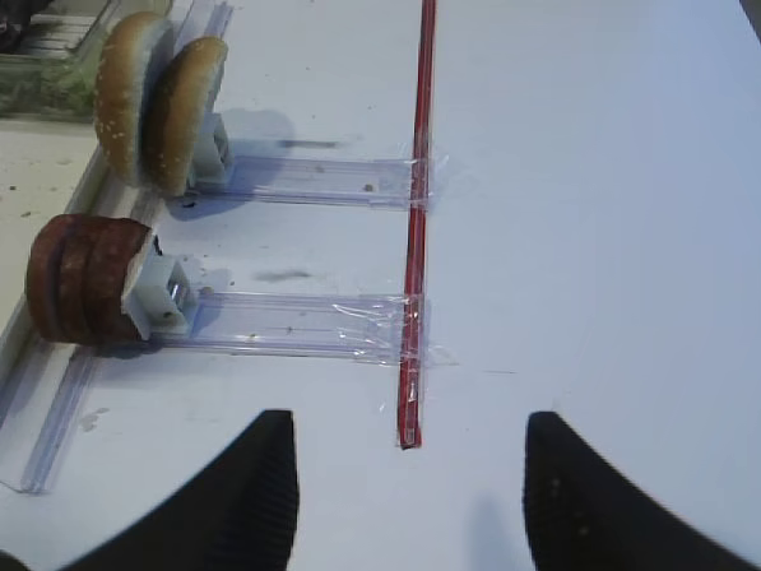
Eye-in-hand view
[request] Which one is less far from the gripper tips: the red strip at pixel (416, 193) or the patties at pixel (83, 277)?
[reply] the patties
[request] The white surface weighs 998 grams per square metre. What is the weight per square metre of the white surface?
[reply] The white surface weighs 998 grams per square metre.
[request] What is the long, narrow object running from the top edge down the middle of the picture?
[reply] It is a red strip.
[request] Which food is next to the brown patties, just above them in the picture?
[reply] The sesame burger buns
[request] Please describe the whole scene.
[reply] Burger buns and brown patties stand on edge at the left side of a white surface, with clear plastic channels beside them. A red strip runs down the middle, and the right side of the surface is mostly empty. Two dark gripper fingers show at the bottom of the picture.
